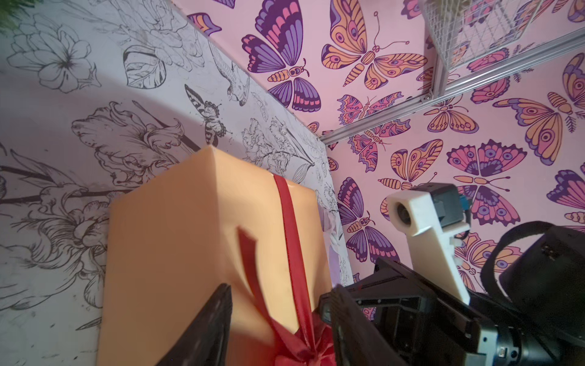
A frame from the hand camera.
At what distance from the camera does the spot at 505,158 appear (m)? Leave out the unit.
0.57
The spot at 142,265 is how far from the camera (m)? Leave out the unit.
0.15
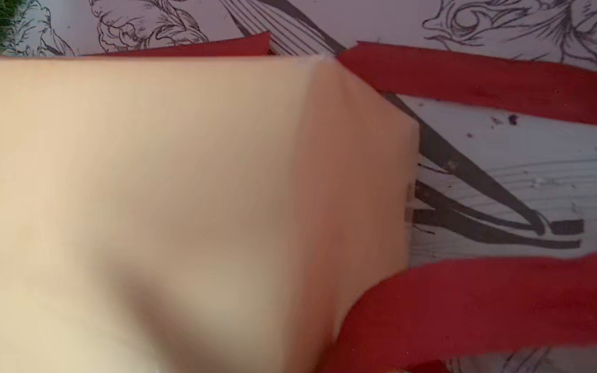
At what distance from the camera does the spot at 577,60 appear (m)? Leave out the unit.
0.21
The spot at 244,10 is how far from the camera (m)? Leave out the unit.
0.25
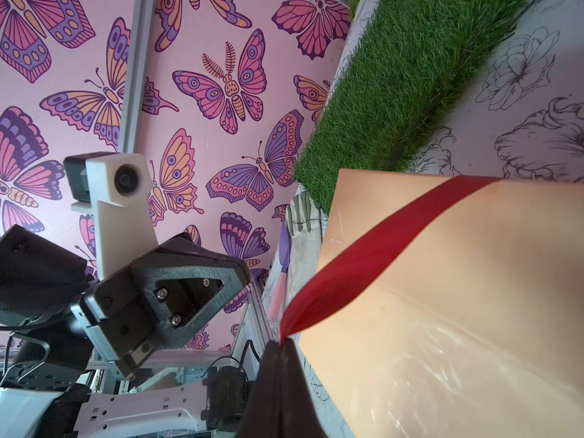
At what distance from the camera does the spot at 311,68 appear (m)? Leave out the unit.
0.60
The spot at 193,280 is how far from the camera (m)? Leave out the unit.
0.17
